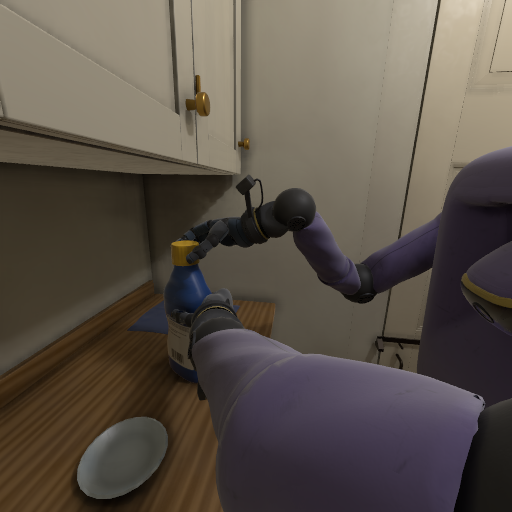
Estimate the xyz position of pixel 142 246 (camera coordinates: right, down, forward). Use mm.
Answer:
(-371, -31, 832)

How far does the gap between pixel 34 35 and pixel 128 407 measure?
491 mm

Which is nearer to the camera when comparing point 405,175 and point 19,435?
point 19,435

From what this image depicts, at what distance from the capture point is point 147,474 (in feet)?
1.06

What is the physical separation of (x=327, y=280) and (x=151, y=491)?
427 mm

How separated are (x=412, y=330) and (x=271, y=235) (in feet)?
2.20

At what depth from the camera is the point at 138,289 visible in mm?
802

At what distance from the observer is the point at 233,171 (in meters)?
0.66

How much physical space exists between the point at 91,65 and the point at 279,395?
258 mm

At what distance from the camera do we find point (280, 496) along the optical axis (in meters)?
0.07

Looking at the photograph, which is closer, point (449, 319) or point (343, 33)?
point (449, 319)

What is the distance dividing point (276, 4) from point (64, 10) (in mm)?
685

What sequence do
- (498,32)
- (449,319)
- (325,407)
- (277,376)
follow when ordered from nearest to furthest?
1. (325,407)
2. (277,376)
3. (449,319)
4. (498,32)

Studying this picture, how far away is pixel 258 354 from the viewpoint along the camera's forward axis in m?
0.14

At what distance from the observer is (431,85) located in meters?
0.64

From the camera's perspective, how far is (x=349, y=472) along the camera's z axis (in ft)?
0.20

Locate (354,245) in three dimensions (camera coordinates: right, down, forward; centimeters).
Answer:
(29.8, -3.2, 77.1)

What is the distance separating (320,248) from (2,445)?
566mm

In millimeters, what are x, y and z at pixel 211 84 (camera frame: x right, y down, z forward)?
(-84, -323, 480)

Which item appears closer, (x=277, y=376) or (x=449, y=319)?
(x=277, y=376)

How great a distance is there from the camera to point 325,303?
2.732ft

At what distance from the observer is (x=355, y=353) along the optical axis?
2.829 ft

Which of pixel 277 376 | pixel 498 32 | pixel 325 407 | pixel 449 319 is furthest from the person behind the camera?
pixel 498 32
